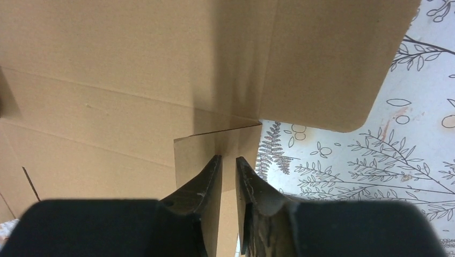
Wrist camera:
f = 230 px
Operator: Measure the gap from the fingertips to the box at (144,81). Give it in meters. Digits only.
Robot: 0.080
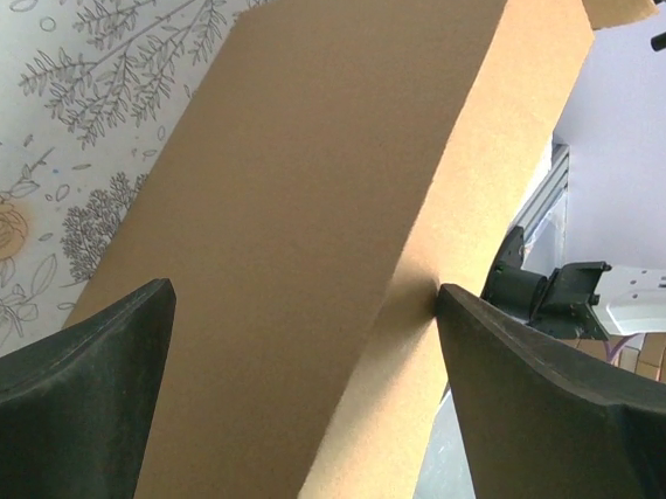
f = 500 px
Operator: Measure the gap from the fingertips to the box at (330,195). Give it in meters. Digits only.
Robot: 0.030
